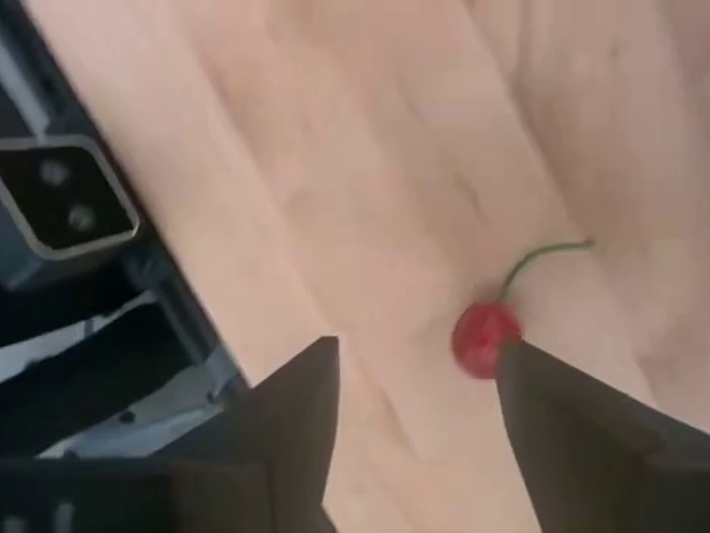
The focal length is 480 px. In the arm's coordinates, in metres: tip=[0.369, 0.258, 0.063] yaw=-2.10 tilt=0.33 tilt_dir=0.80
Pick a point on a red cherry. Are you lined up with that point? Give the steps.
Red cherry: at (484, 333)
Spot straight below the gripper: (470, 270)
Gap right in the picture ~ 0.008 m
Gap up in the picture ~ -0.017 m
Picture right, in the arm's axes = (cos(yaw), sin(yaw)) = (cos(-2.10), sin(-2.10)) = (-0.505, -0.863)
Picture up, in the arm's axes = (-sin(yaw), cos(yaw)) = (0.863, -0.505)
Move = gap right * picture right + gap up * picture up = 0.008 * (-0.505, -0.863) + (-0.017) * (0.863, -0.505) = (-0.019, 0.002) m
New position = tip + move = (0.369, 0.258) + (-0.019, 0.002) = (0.350, 0.260) m
Length of the move = sqrt((-0.019)**2 + 0.002**2) = 0.019 m
Lined up (within 0.02 m)? 0.019 < 0.02, so yes
